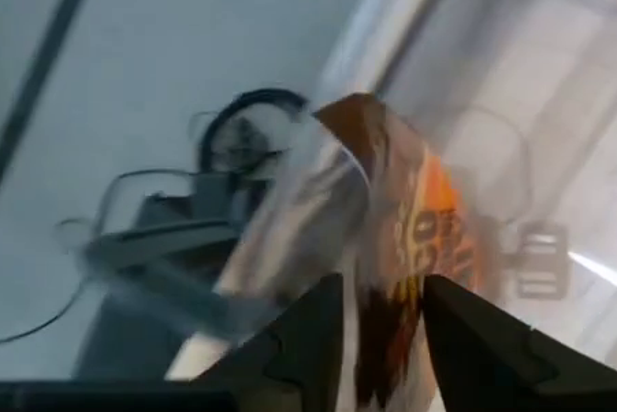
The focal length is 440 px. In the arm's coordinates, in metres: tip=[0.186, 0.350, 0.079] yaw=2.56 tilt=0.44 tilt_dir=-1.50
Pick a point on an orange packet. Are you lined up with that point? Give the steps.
Orange packet: pixel (404, 230)
Going straight down, the gripper lands at: (386, 297)
Offset right in the image ≈ 0.006 m
Offset up in the image ≈ 0.017 m
Image right, in the arm's axes = (cos(yaw), sin(yaw)) = (cos(2.56), sin(2.56)) = (-0.836, 0.549)
Image up, in the arm's axes = (-sin(yaw), cos(yaw)) = (-0.549, -0.836)
Move = offset right · image right + offset up · image up = 0.006 · (-0.836, 0.549) + 0.017 · (-0.549, -0.836) = (-0.014, -0.011) m
Target = tip + move = (0.186, 0.350) + (-0.014, -0.011) = (0.172, 0.339) m
Length of the move = √((-0.014)² + (-0.011)²) = 0.018 m
Lined up (within 0.02 m)? 0.018 < 0.02, so yes
